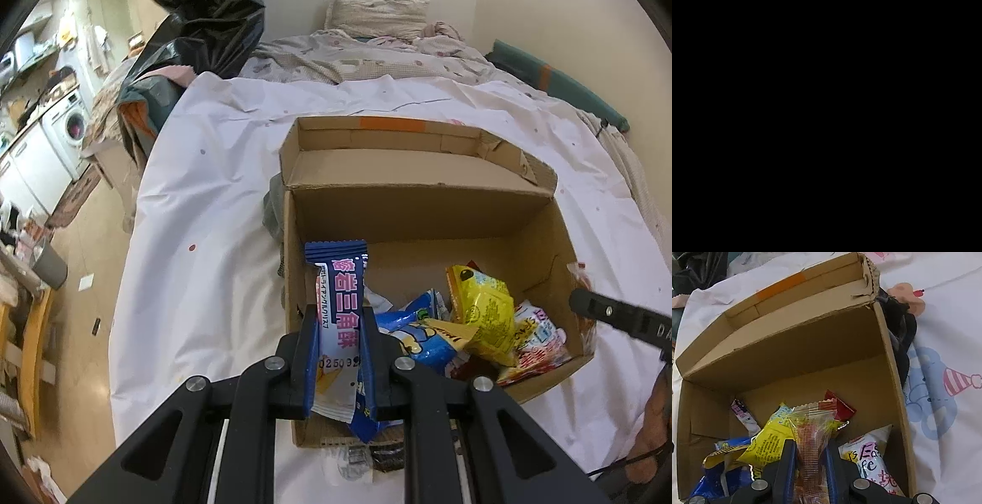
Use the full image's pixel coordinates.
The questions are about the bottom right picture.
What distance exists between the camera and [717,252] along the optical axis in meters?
0.590

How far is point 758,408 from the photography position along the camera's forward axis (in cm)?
30.3

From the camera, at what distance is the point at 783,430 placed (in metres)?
0.187

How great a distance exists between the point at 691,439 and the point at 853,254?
0.376 m

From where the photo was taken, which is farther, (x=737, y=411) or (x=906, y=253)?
(x=906, y=253)

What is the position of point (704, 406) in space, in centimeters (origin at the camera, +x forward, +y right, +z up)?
(27.8, -18.8, -4.1)

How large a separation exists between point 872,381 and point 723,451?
7.47 inches

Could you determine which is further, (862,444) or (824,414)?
(862,444)

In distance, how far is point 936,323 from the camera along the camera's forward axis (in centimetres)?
26.0

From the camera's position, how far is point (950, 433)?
0.619 feet

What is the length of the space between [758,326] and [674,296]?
1.528 ft

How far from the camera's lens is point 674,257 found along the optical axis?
0.600m

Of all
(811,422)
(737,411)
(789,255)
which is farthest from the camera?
(789,255)

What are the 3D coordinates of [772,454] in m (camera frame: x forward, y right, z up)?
(0.179, -0.051, -0.072)

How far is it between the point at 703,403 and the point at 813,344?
199mm

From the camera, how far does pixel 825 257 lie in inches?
21.42

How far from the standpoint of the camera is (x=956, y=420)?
0.190m
